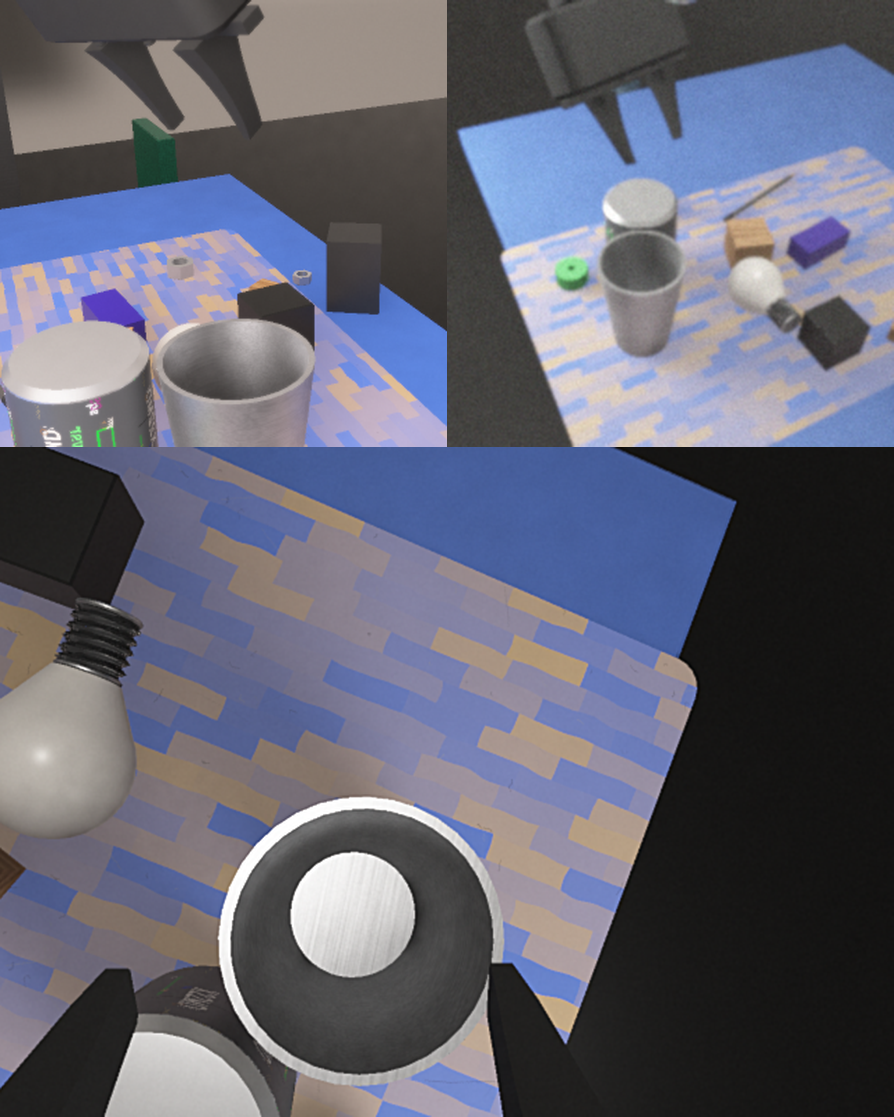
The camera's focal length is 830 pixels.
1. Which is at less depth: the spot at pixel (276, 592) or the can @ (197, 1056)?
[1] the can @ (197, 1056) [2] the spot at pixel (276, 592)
[1] the can @ (197, 1056)
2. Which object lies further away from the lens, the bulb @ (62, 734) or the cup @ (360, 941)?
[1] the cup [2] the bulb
[1] the cup
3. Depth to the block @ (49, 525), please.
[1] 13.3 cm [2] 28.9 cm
[2] 28.9 cm
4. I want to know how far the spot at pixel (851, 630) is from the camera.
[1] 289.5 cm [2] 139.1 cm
[2] 139.1 cm
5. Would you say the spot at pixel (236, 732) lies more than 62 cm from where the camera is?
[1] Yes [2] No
[2] No
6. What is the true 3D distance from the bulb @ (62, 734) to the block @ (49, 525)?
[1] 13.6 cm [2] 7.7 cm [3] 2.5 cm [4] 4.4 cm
[2] 7.7 cm
